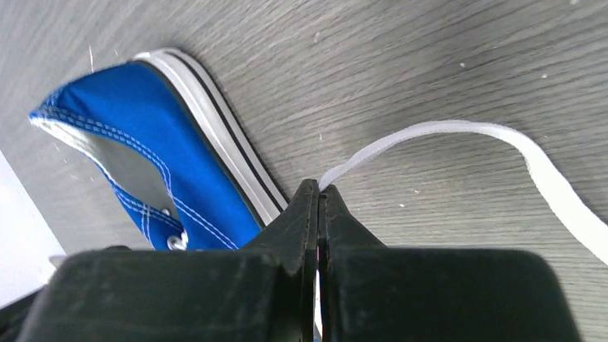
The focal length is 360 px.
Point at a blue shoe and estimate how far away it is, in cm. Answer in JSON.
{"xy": [142, 114], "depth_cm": 18.6}
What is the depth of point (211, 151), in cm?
19.0
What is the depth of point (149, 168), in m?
0.204
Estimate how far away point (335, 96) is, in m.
0.166
